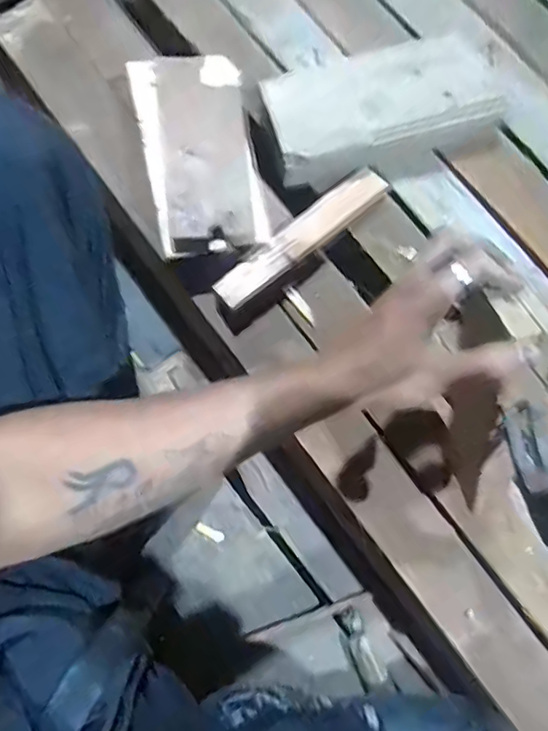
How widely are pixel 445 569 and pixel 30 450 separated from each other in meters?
0.411

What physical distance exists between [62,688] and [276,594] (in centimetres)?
35.9

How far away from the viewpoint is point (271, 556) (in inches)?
26.04

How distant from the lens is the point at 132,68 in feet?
1.854

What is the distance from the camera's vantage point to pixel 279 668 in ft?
2.062

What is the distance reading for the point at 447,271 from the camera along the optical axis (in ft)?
1.205

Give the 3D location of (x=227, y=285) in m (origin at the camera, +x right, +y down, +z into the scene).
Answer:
(-0.046, -0.080, 0.545)

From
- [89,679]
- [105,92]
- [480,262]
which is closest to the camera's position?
[89,679]

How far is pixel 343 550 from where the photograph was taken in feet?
1.833

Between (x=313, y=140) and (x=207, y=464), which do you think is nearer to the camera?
(x=207, y=464)

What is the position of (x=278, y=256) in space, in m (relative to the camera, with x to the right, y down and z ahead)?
(0.004, -0.111, 0.557)

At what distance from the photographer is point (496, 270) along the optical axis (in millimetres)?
372

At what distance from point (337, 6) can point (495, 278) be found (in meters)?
0.509

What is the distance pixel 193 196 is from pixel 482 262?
0.285m

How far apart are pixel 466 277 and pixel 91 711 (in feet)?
1.162

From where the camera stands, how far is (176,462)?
0.340 meters

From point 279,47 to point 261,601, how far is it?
25.28 inches

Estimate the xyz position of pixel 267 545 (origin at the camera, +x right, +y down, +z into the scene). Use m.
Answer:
(-0.008, 0.215, 0.662)

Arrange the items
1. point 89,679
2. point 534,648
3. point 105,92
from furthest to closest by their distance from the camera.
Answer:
point 105,92, point 534,648, point 89,679

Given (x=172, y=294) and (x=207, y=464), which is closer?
(x=207, y=464)

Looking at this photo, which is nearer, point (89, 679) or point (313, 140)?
point (89, 679)

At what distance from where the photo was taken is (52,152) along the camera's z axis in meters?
0.325

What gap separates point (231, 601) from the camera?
0.649 metres
